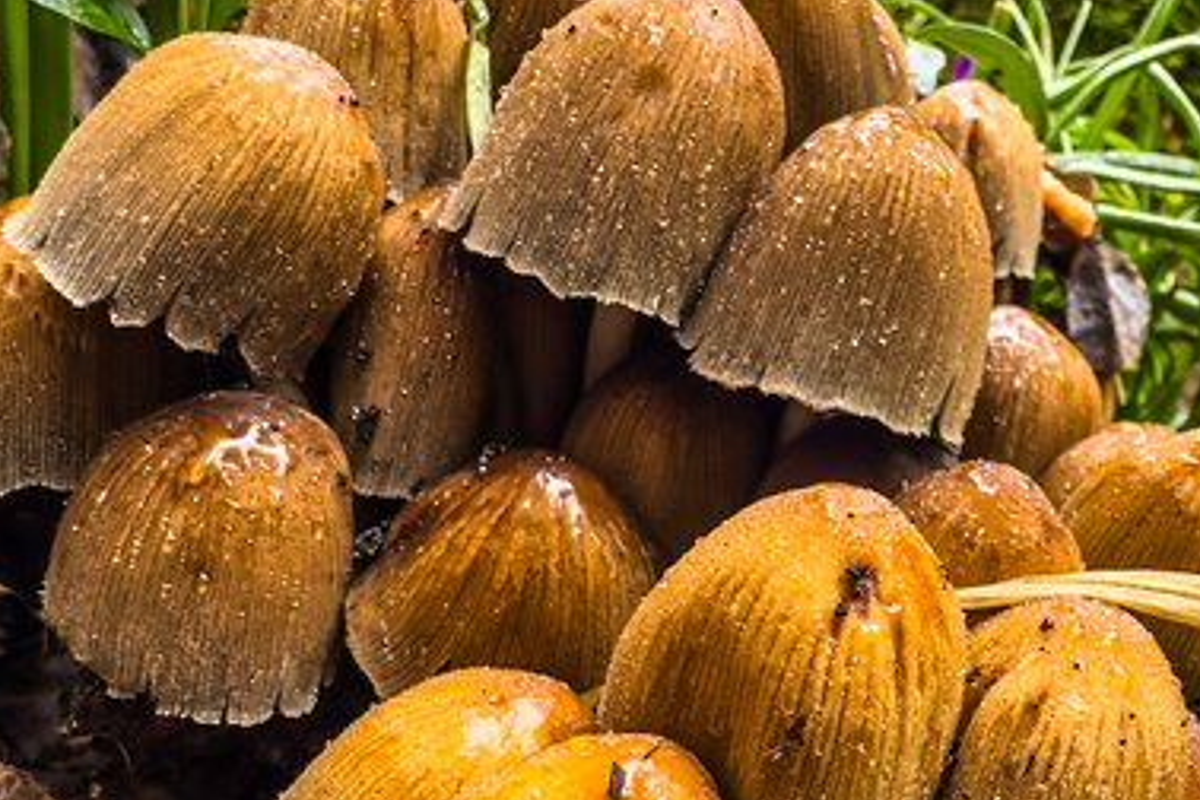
Guess how far the bell-shaped mushroom cap at (214, 198) is from the lens.
Roughly 134 mm.
Depth to the spot at (328, 195), please.
Close to 139 mm.
Give me the depth of the spot at (503, 566).
That's 135 mm.
